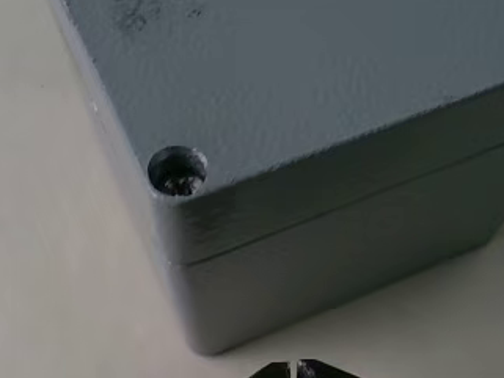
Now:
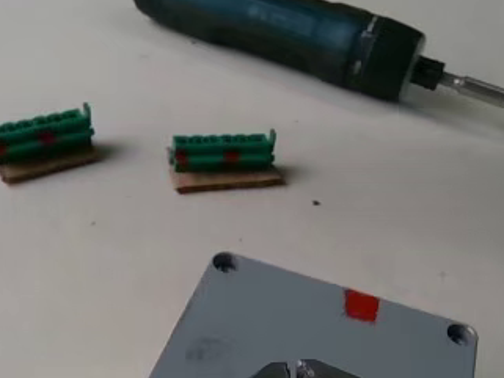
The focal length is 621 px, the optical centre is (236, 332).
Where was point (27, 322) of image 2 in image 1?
out of view
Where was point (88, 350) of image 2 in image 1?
[32, 84]
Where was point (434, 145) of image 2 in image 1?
out of view
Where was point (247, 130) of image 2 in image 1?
out of view
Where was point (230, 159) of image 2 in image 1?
out of view
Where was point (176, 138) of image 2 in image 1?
out of view
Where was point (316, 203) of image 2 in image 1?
out of view
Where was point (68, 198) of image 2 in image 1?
out of view
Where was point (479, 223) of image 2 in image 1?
out of view
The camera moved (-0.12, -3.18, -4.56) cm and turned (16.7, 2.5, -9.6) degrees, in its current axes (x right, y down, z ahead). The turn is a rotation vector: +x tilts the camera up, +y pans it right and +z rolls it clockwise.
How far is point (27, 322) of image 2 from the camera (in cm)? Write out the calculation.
Match in image 1: out of view, so can't triangulate
Depth ~ 22.4 cm
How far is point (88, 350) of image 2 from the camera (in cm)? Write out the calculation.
Match in image 1: (32, 84)
Lens distortion: small
With the camera's turn undone = (32, 84) rotated by (-16.7, -2.5, 9.6) degrees = (45, 244)
Shift in y = 244 - 350 = -106 px
Pixels from centre = 244 - 332 = -88 px
Depth = (focal length * move down - pixels from centre * move ahead) / shift = (621 * (-3.18) - (-88) * (-4.56)) / (-106) = (-1974.78 - 401.28) / (-106) = -2376.06 / (-106) = 22.4 cm
